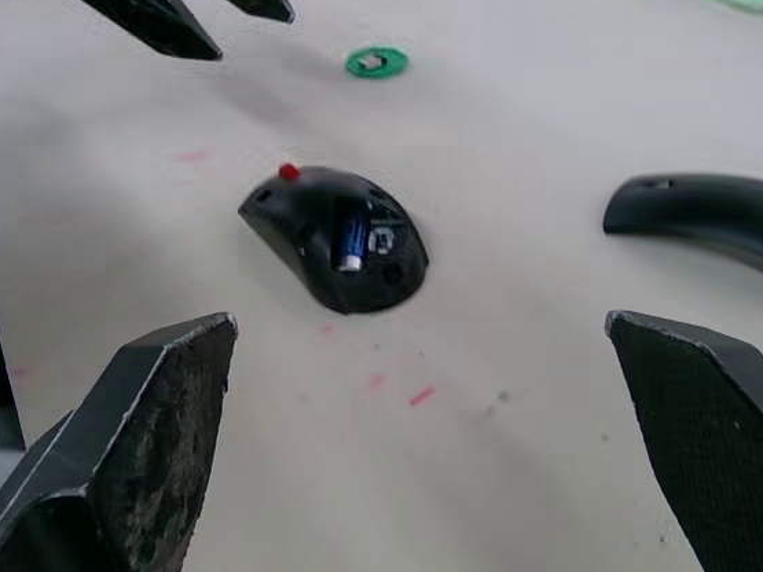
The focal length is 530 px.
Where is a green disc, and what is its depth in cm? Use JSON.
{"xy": [371, 62], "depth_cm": 40.8}
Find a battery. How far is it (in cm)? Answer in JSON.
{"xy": [352, 248], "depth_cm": 24.1}
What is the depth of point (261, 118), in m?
0.367
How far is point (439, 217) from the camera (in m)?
0.283
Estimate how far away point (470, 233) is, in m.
0.274
